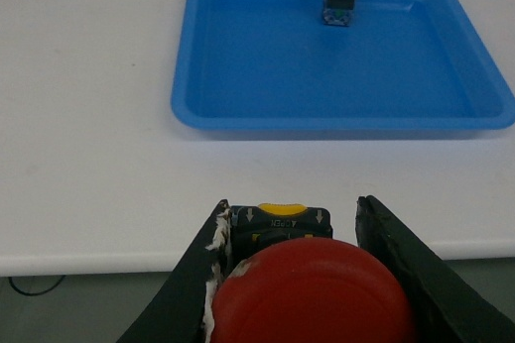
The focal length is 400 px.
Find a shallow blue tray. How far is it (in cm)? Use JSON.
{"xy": [262, 65], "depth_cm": 45.4}
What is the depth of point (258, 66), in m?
0.453
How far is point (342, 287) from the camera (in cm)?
6.6
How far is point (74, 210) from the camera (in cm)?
34.5
